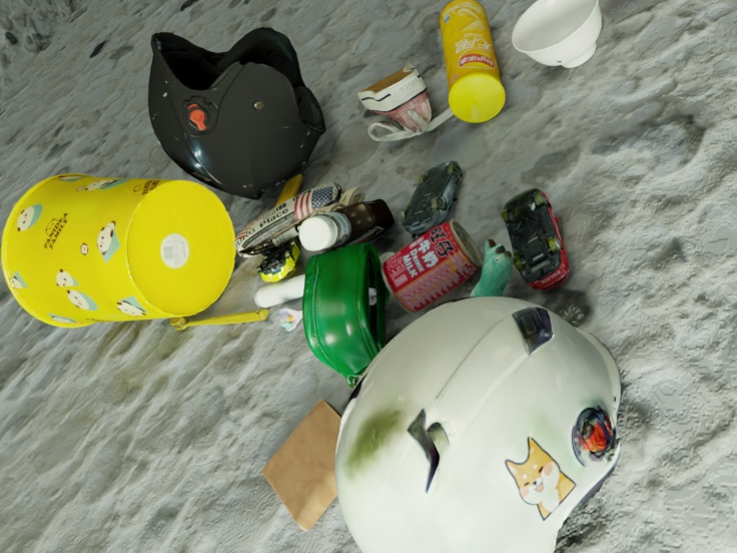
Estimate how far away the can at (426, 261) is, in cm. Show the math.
Endpoints: (392, 294), (472, 239)
Real span ≈ 10.3 cm
Span in the image = √((472 − 392)² + (294 − 239)²) = 97 px
Focal length ≈ 920 px
Distance from the camera = focal length × real span ÷ span in the image = 920 × 10.3 ÷ 97 = 97.7 cm
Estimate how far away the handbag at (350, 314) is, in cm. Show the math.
Endpoints: (351, 244), (351, 386)
Real span ≈ 14.9 cm
Span in the image = 386 − 244 = 142 px
Distance from the camera = focal length × real span ÷ span in the image = 920 × 14.9 ÷ 142 = 96.5 cm
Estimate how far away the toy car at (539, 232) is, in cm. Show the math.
Endpoints: (525, 191), (551, 289)
Real span ≈ 10.3 cm
Span in the image = √((551 − 525)² + (289 − 191)²) = 101 px
Distance from the camera = focal length × real span ÷ span in the image = 920 × 10.3 ÷ 101 = 93.8 cm
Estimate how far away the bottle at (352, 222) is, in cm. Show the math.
Endpoints: (298, 237), (392, 213)
Real span ≈ 11.0 cm
Span in the image = √((392 − 298)² + (237 − 213)²) = 97 px
Distance from the camera = focal length × real span ÷ span in the image = 920 × 11.0 ÷ 97 = 104.3 cm
